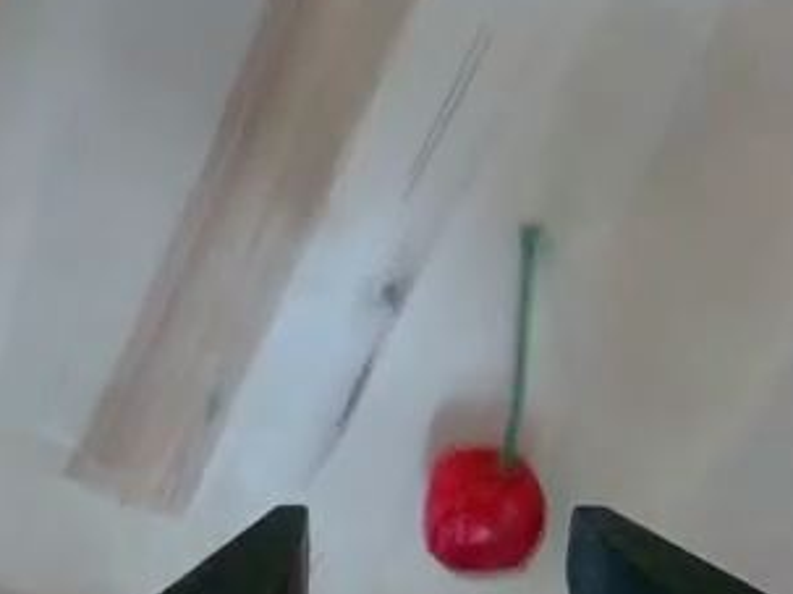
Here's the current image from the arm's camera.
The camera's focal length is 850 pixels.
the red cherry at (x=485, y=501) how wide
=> 0.021 m
